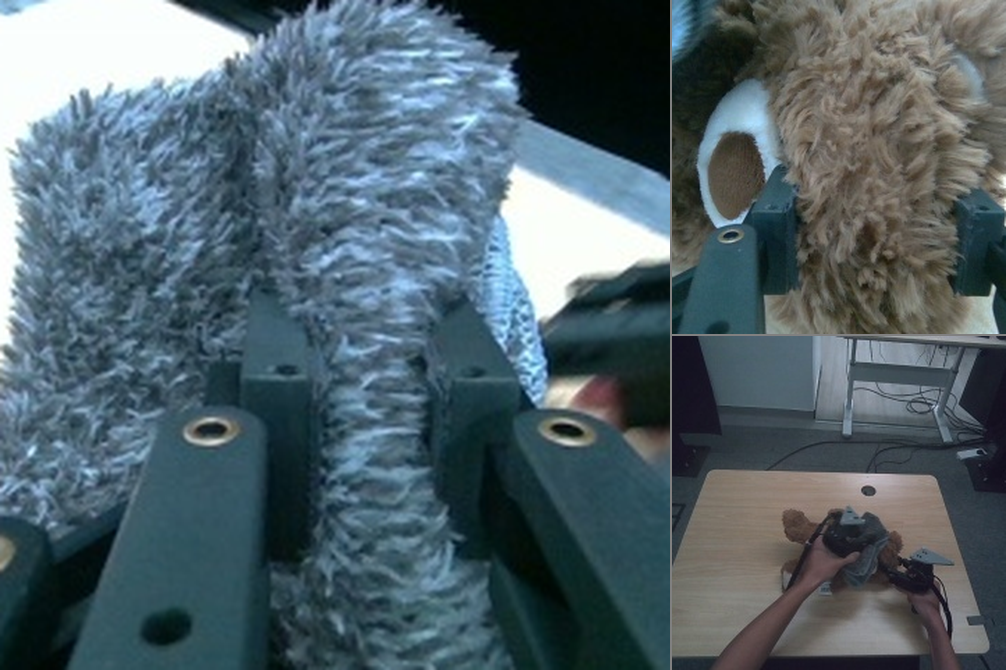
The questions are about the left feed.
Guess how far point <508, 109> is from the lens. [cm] 10.4
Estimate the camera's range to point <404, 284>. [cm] 9.4
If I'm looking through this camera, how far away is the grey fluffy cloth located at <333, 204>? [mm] 96
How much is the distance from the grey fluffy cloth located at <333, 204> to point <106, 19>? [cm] 43.4
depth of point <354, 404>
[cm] 8.9
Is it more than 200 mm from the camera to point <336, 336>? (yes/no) no
